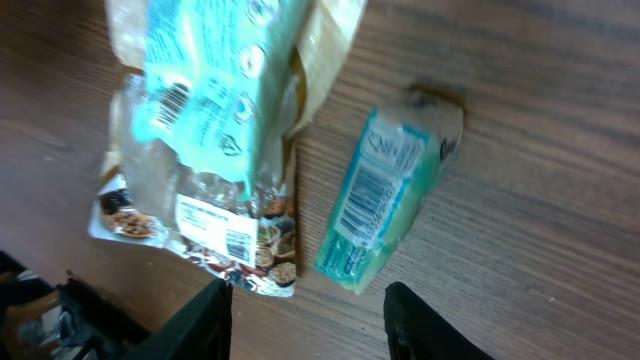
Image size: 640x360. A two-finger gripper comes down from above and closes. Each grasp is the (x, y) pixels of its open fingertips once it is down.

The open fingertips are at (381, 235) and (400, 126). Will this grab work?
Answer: No

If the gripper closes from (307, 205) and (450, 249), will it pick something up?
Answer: Yes

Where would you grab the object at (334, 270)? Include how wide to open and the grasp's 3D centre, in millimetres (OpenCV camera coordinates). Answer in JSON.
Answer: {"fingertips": [[337, 158], [447, 215]], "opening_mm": 50, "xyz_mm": [30, 3, 134]}

